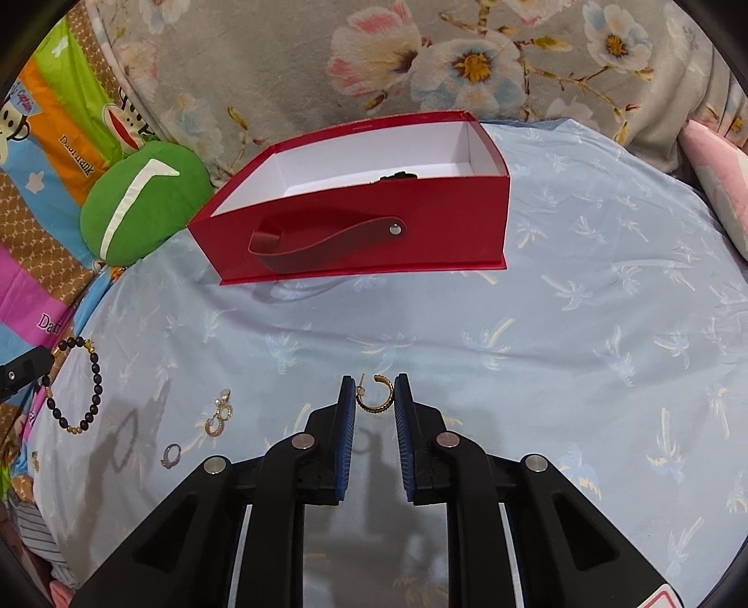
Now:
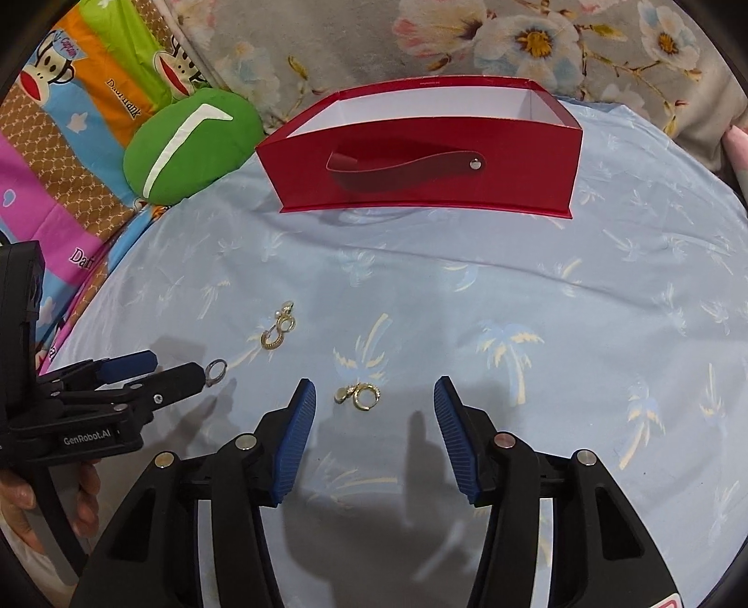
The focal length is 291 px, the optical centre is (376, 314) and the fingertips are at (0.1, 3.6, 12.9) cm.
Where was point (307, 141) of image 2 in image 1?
[231, 218]
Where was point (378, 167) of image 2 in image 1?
[297, 247]
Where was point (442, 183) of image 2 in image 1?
[366, 250]
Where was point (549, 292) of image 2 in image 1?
[471, 367]
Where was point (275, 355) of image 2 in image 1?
[218, 442]
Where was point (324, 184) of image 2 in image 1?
[253, 260]
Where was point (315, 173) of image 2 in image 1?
[243, 249]
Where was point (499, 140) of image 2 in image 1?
[420, 200]
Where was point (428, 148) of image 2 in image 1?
[350, 215]
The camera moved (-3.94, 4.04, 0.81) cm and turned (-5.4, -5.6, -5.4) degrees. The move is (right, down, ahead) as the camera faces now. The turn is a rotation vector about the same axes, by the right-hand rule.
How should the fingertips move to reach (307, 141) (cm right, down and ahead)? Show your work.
Same point in image 1: (231, 218)
Lens distortion: too large to triangulate
Depth ≈ 24.2 cm
Right of the camera ≈ -6.7 cm
Down from the camera ≈ -17.0 cm
Offset = (right, down, depth) - fingertips = (-6.7, -17.0, 24.2) - (0.1, 3.6, 12.9) = (-6.8, -20.6, 11.3) cm
Between the fingers? no
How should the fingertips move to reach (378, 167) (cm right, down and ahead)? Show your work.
Same point in image 1: (297, 247)
Lens distortion: too large to triangulate
Depth ≈ 25.0 cm
Right of the camera ≈ 0.3 cm
Down from the camera ≈ -13.9 cm
Offset = (right, down, depth) - fingertips = (0.3, -13.9, 25.0) - (0.1, 3.6, 12.9) = (0.2, -17.5, 12.1) cm
Between the fingers? no
